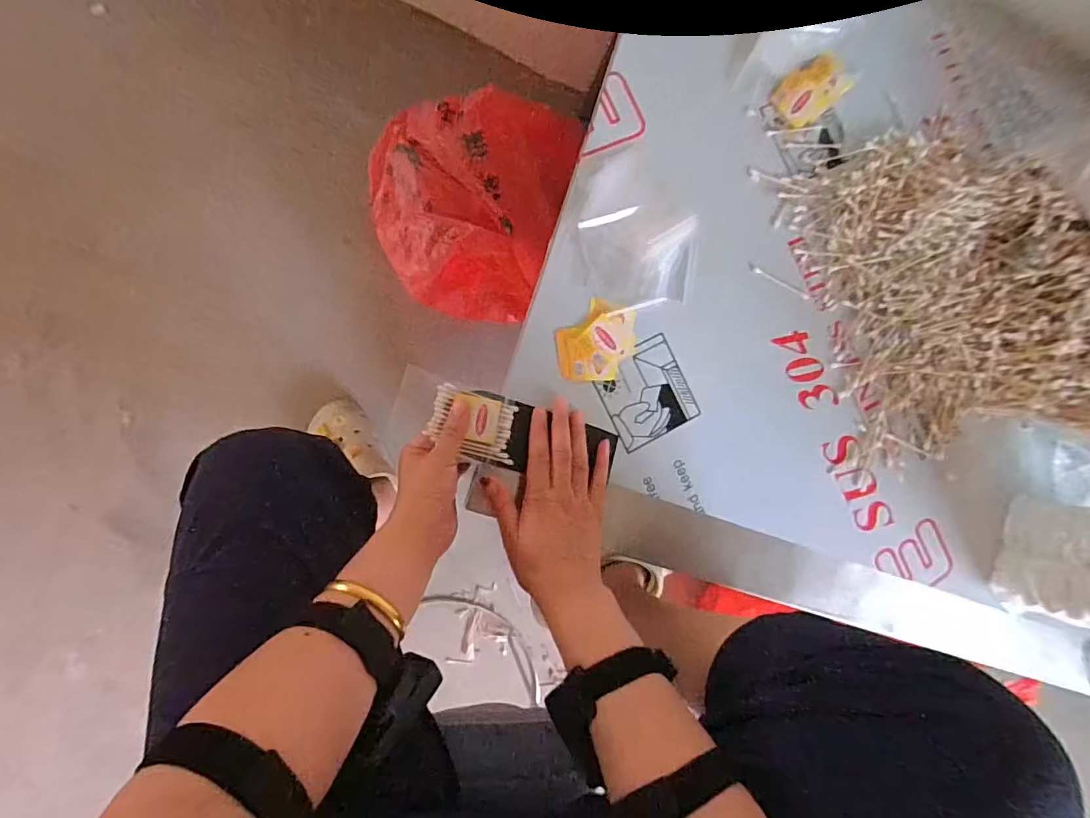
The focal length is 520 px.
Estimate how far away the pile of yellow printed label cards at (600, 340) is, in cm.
50.2
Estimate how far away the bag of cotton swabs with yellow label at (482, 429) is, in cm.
46.1
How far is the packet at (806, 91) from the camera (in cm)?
56.6
